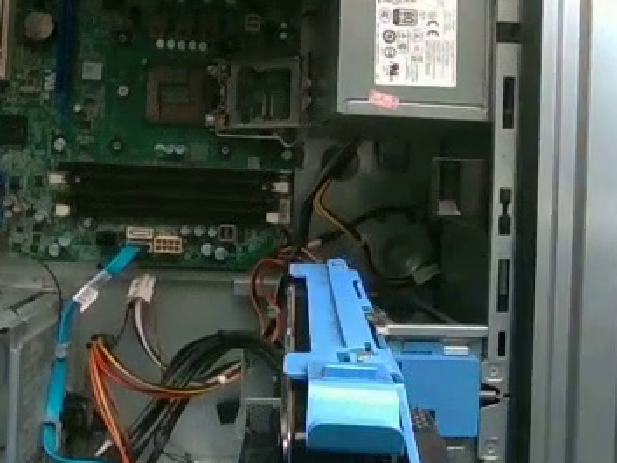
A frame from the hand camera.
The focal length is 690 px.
checking depth order, point (488, 355) or point (614, 142) nearer the camera?
Point (488, 355)
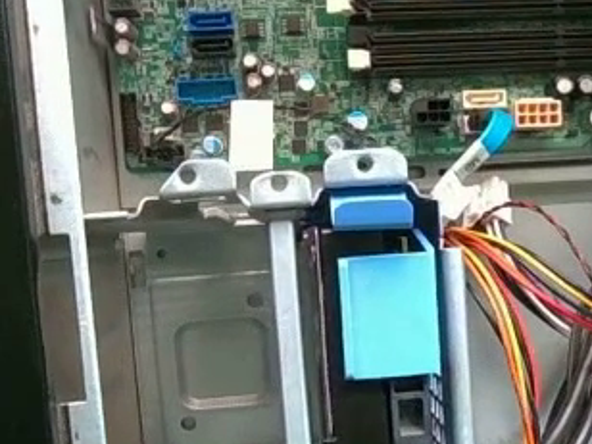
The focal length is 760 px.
checking depth order, point (562, 423) or point (195, 125) nearer the camera?
Point (562, 423)
